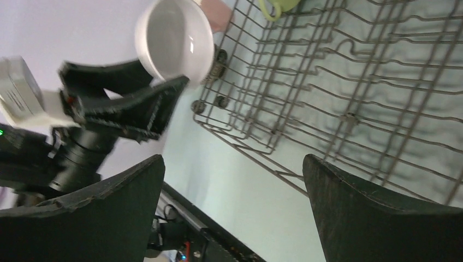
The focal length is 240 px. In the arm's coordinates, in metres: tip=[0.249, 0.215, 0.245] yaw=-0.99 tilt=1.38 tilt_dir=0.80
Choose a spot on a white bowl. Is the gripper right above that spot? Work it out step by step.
White bowl: pixel (174, 41)
Where the gripper would land: (379, 191)
Gap right in the image ≈ -0.122 m
Gap up in the image ≈ 0.189 m
Image right, in the arm's axes = (cos(yaw), sin(yaw)) = (cos(-0.99), sin(-0.99)) = (0.549, -0.836)
Image up, in the arm's axes = (-sin(yaw), cos(yaw)) = (0.836, 0.549)
Move = gap right · image right + gap up · image up = -0.122 · (0.549, -0.836) + 0.189 · (0.836, 0.549) = (0.091, 0.206) m
New position = tip + move = (0.249, 0.215) + (0.091, 0.206) = (0.340, 0.421) m
Distance to move = √(0.091² + 0.206²) = 0.225 m
Lined up (within 0.02 m)? 0.225 ≥ 0.02, so no
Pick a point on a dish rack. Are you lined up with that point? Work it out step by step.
Dish rack: pixel (338, 88)
Where the gripper would land: (379, 191)
Gap right in the image ≈ -0.021 m
Gap up in the image ≈ 0.159 m
Image right, in the arm's axes = (cos(yaw), sin(yaw)) = (cos(-0.99), sin(-0.99)) = (0.549, -0.836)
Image up, in the arm's axes = (-sin(yaw), cos(yaw)) = (0.836, 0.549)
Move = gap right · image right + gap up · image up = -0.021 · (0.549, -0.836) + 0.159 · (0.836, 0.549) = (0.121, 0.105) m
New position = tip + move = (0.249, 0.215) + (0.121, 0.105) = (0.370, 0.320) m
Distance to move = √(0.121² + 0.105²) = 0.160 m
Lined up (within 0.02 m)? 0.160 ≥ 0.02, so no
